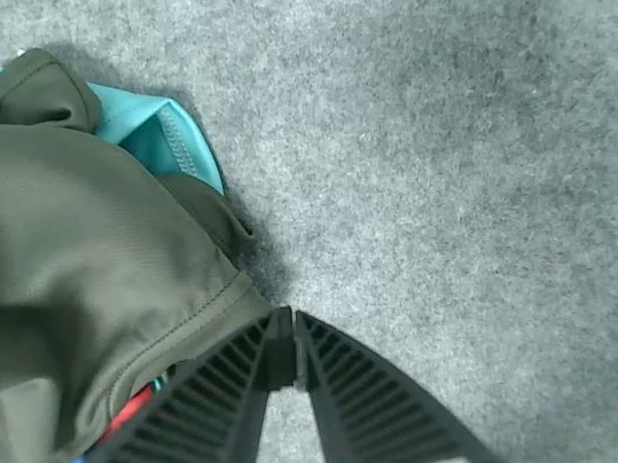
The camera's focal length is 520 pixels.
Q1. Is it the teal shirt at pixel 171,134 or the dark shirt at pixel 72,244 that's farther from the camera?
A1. The teal shirt is more distant.

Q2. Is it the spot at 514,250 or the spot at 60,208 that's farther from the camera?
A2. The spot at 514,250 is more distant.

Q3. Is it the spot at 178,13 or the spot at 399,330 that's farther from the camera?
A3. The spot at 399,330 is more distant.

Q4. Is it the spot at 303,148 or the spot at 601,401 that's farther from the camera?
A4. The spot at 601,401 is more distant.

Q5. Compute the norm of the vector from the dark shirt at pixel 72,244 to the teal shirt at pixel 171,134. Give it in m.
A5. ~0.061 metres

